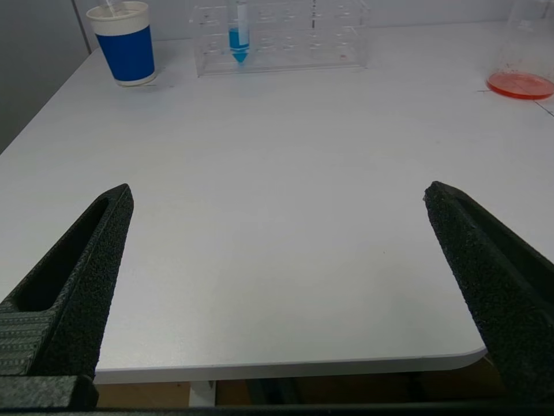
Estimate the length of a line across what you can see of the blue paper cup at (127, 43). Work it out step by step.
Physical size ≈ 6.4 cm
Endpoints: (102, 49), (150, 39)
Size in the image = √((150 - 102)² + (49 - 39)²) = 49 px
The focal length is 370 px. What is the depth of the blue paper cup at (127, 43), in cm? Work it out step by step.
Distance = focal length · physical size / size in the image = 370 · 6.4 / 49 = 48.3 cm
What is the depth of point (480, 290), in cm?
9.2
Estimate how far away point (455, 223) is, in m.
0.105
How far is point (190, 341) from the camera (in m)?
0.229
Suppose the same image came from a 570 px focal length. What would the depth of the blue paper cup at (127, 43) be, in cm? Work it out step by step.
Distance = focal length · physical size / size in the image = 570 · 6.4 / 49 = 74.4 cm
